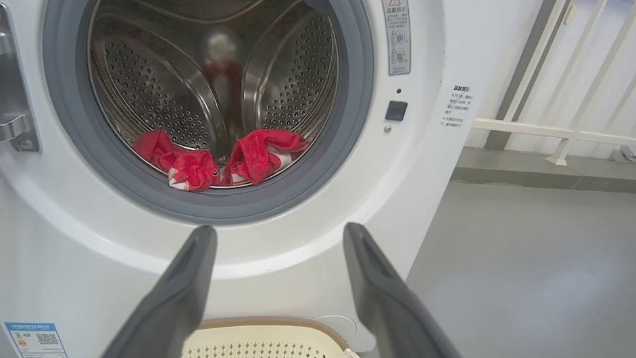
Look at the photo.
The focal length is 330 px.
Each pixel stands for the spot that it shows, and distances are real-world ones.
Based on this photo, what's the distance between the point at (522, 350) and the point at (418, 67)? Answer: About 27.7 inches.
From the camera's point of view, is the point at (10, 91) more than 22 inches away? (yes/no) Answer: No
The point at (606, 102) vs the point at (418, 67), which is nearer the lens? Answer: The point at (418, 67) is closest.
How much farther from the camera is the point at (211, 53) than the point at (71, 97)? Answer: 13.7 inches farther.
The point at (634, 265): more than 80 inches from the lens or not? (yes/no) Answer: No
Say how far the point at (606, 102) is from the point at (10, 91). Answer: They're about 86.7 inches apart.
